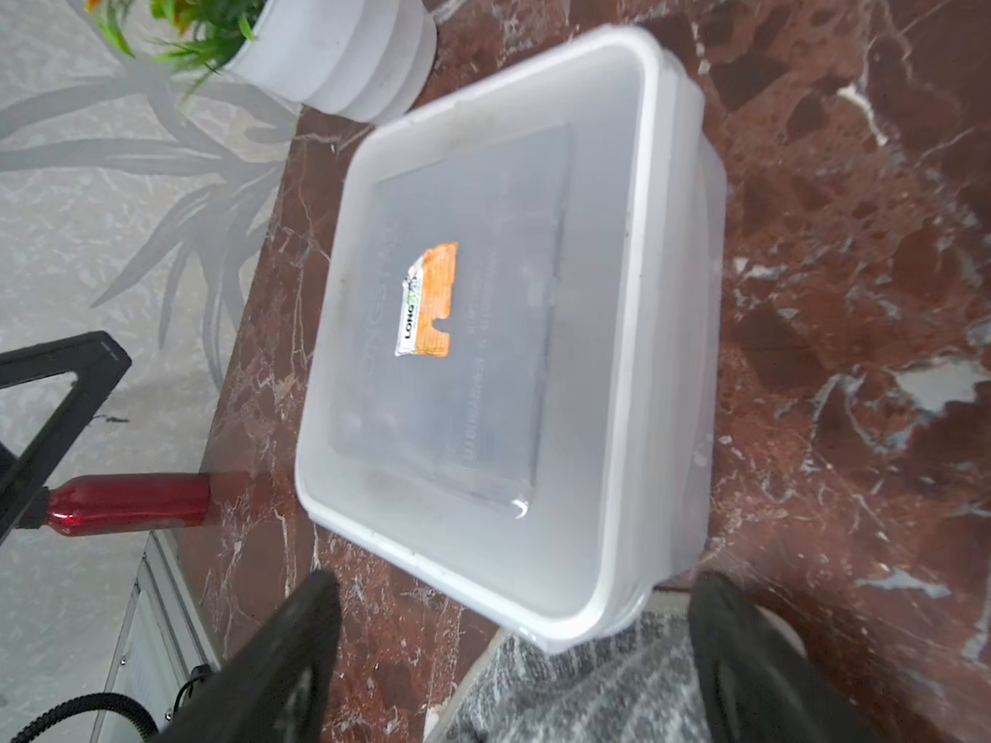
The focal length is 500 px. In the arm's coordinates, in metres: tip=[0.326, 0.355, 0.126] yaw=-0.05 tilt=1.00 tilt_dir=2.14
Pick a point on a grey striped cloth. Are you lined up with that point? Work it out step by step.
Grey striped cloth: at (584, 691)
Going straight down, the gripper lands at: (623, 564)
Error right in the image ≈ -0.032 m
Error up in the image ≈ -0.040 m
Image right, in the arm's axes = (cos(yaw), sin(yaw)) = (cos(-0.05), sin(-0.05)) = (0.999, -0.050)
Image up, in the arm's axes = (-sin(yaw), cos(yaw)) = (0.050, 0.999)
Move = error right × image right + error up × image up = -0.032 × (0.999, -0.050) + (-0.040) × (0.050, 0.999) = (-0.034, -0.038) m
New position = tip + move = (0.326, 0.355) + (-0.034, -0.038) = (0.292, 0.317) m
Length of the move = √((-0.034)² + (-0.038)²) = 0.051 m
Lined up (within 0.02 m)? 0.051 ≥ 0.02, so no
